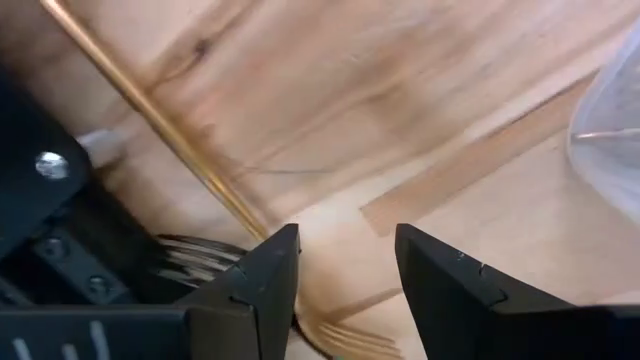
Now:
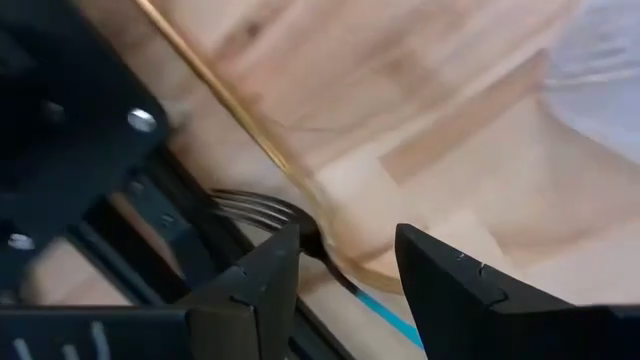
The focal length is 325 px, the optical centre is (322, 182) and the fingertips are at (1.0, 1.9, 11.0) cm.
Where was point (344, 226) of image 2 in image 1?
[318, 281]
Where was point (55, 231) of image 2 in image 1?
out of view
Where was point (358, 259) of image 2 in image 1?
[335, 316]
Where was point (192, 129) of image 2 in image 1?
[131, 164]
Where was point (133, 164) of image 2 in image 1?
[48, 216]
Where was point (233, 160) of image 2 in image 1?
[181, 202]
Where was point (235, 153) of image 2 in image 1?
[183, 195]
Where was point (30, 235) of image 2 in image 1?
out of view
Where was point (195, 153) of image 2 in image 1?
[137, 191]
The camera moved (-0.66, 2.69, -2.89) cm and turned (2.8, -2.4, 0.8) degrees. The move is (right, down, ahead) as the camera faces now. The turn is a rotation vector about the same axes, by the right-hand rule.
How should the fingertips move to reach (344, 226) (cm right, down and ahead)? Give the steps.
In image 1: (318, 281)
Lens distortion: small
With the camera's turn undone = (318, 281) rotated by (-2.8, 2.4, -0.8) degrees = (333, 299)
Parallax in y = 299 − 226 = 73 px
Pixels from centre = 299 − 182 = 117 px
Depth = (focal length × move down − pixels from centre × move ahead) ÷ parallax = (325 × 2.69 − 117 × (-2.89)) ÷ 73 = (874.25 − (-338.13)) ÷ 73 = 1212.38 ÷ 73 = 16.6 cm
Right of the camera = (x − centre x) × depth ÷ focal length = (344 − 322) × 16.6 ÷ 325 = 1.1 cm
Down from the camera = (y − centre y) × depth ÷ focal length = (226 − 182) × 16.6 ÷ 325 = 2.2 cm
Offset = (right, down, depth) − fingertips = (1.1, 2.2, 16.6) − (1.0, 1.9, 11.0) = (0.1, 0.3, 5.6) cm
Between the fingers? no
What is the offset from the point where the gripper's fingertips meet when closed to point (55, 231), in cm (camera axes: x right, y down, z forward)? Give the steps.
In image 1: out of view, so can't triangulate
Depth ≈ 16.3 cm
Right of the camera ≈ -13.6 cm
Down from the camera ≈ 2.5 cm
Offset = (right, down, depth) − fingertips = (-13.6, 2.5, 16.3) − (1.0, 1.9, 11.0) = (-14.6, 0.6, 5.3) cm
Between the fingers? no
